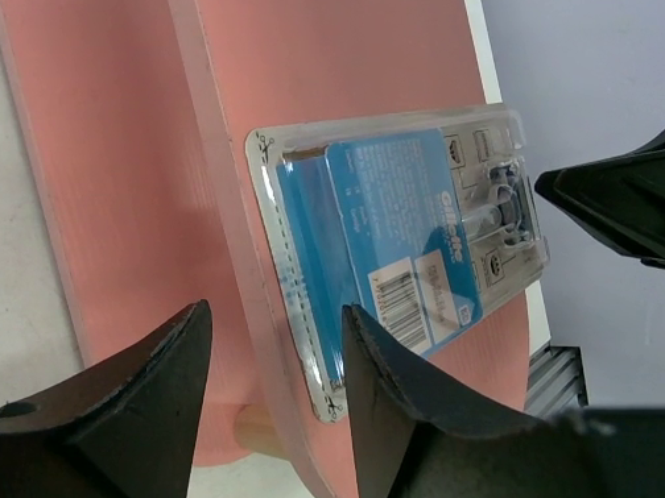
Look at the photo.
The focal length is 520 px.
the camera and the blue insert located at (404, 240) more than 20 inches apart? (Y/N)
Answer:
N.
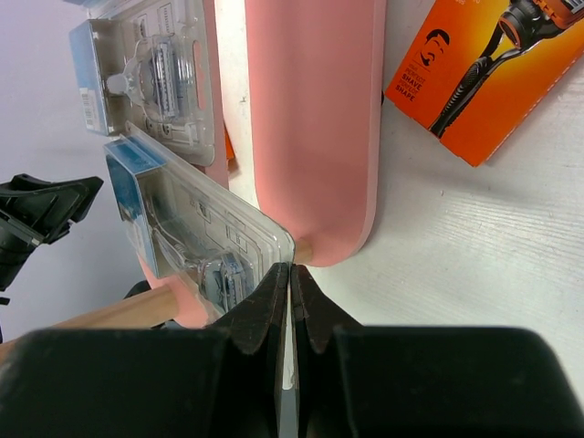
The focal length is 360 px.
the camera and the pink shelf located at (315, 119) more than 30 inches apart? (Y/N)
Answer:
N.
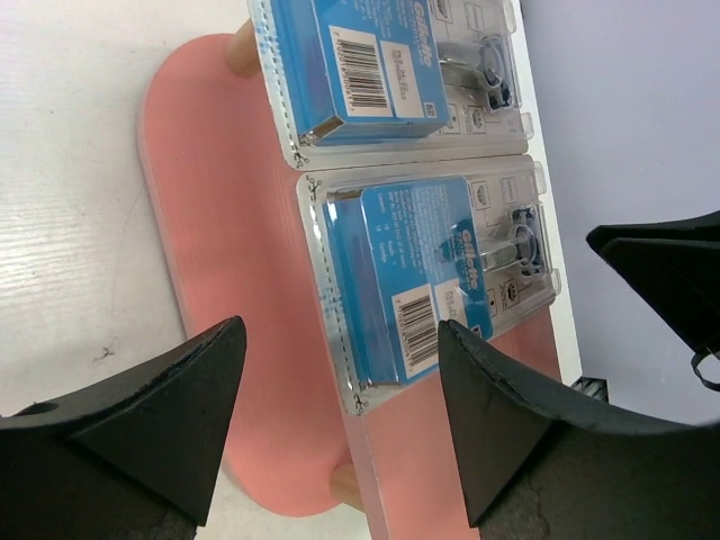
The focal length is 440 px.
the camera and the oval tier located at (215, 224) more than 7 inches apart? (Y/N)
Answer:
Y.
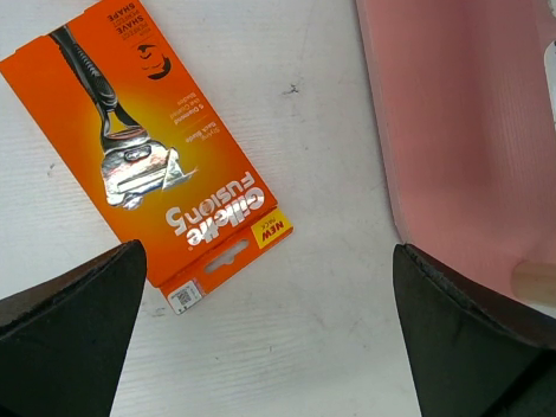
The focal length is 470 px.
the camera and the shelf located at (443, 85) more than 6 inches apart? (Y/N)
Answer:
Y.
